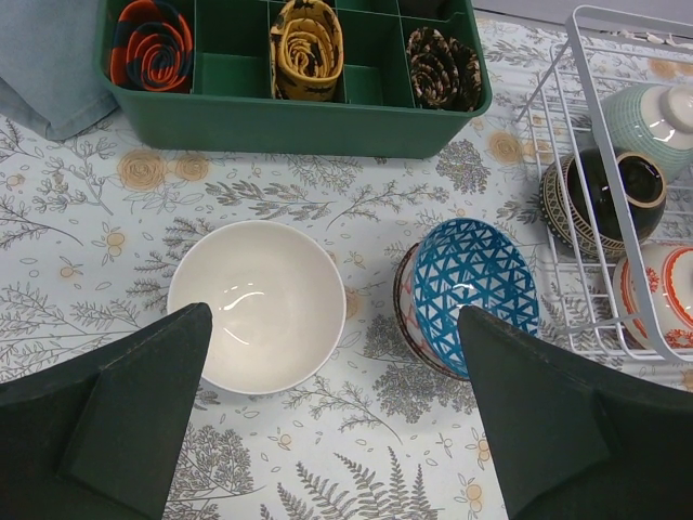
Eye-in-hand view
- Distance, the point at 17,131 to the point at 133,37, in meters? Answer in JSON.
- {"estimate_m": 0.125}
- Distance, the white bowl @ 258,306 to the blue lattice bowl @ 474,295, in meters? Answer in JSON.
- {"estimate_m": 0.177}
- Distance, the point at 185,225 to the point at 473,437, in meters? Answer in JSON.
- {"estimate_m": 0.295}
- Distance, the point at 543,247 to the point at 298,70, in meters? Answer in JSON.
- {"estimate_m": 0.287}
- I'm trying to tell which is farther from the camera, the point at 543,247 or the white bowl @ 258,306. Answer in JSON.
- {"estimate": "point at 543,247"}
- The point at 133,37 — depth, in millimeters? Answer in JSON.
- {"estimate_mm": 336}
